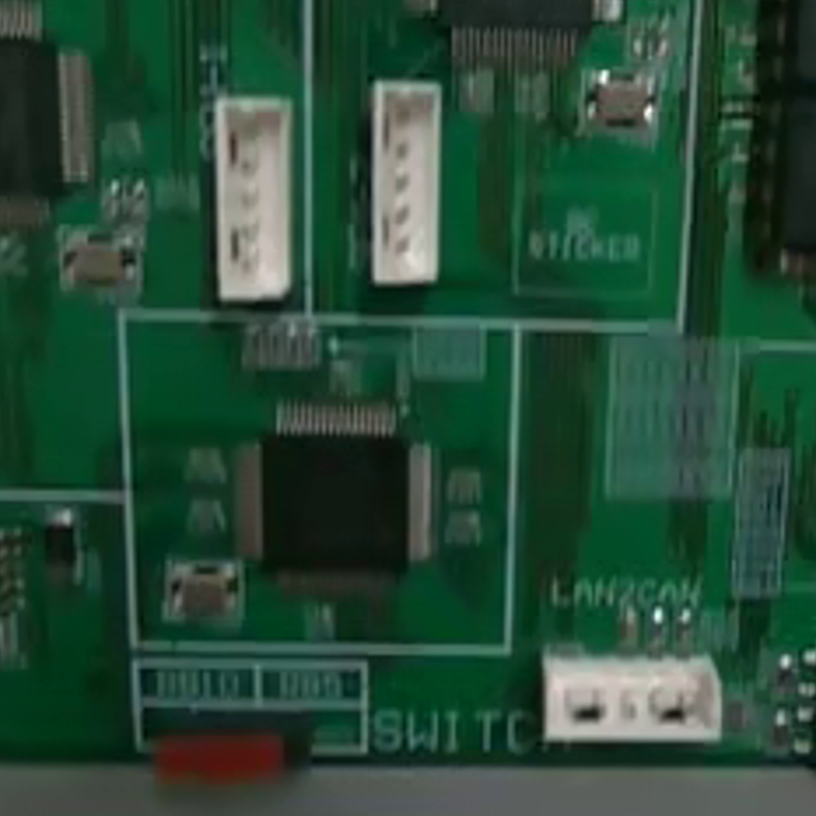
Along the viewing direction, how far away is the board at (695, 47)?

Approx. 3.5 in

What length does the small white connector at (400, 124) have?

Approx. 0.5 in

distance from the small white connector at (400, 124) to the board at (695, 47)?

Approx. 0.8 in

